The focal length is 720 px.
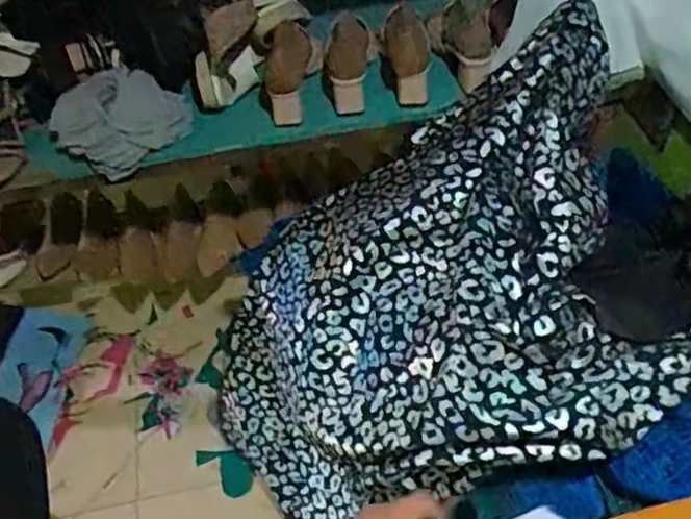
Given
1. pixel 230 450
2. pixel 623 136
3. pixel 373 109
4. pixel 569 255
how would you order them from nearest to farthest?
pixel 569 255 → pixel 373 109 → pixel 623 136 → pixel 230 450

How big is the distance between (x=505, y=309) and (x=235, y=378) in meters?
0.651

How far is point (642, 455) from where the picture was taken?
0.882m

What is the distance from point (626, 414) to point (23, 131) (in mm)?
993

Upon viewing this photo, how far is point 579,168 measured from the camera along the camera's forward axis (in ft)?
3.100

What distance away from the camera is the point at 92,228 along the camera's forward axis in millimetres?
1528

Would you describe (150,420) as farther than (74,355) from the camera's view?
No

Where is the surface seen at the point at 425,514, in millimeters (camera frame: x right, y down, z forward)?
(65, 208, 587)

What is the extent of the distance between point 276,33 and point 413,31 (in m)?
0.220

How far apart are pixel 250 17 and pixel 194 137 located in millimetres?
208

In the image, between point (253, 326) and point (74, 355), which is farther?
point (74, 355)

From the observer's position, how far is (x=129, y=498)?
1.439 m

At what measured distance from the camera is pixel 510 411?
808mm

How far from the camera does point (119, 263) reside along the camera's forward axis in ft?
5.192

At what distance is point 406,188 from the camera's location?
41.50 inches

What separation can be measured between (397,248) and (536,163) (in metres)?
0.220

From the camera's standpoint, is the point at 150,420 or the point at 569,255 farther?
the point at 150,420

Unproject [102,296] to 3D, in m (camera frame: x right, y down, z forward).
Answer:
(-0.564, 0.086, 1.660)

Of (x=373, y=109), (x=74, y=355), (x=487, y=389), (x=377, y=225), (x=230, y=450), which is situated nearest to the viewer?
(x=487, y=389)

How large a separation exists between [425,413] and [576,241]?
288 mm

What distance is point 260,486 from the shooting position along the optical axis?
4.387 ft

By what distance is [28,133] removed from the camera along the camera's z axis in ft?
3.807

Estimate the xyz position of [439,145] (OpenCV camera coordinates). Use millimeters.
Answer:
(140, -170, 1068)
